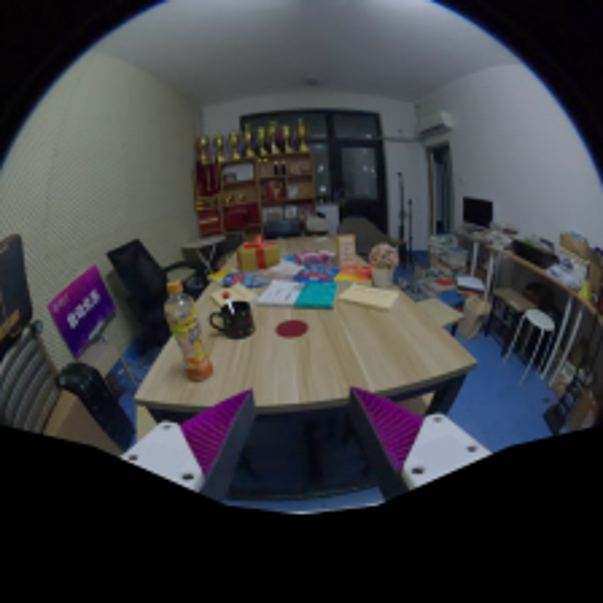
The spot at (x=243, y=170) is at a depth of three hundred twelve centimetres.
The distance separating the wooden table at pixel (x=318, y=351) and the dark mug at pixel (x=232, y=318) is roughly twenty-four centimetres.
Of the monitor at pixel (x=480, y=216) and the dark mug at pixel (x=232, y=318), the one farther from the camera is the monitor.
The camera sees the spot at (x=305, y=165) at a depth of three hundred seventeen centimetres.
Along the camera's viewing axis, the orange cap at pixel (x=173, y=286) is forty centimetres out.
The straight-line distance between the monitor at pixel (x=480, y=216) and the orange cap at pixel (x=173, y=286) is three hundred five centimetres.
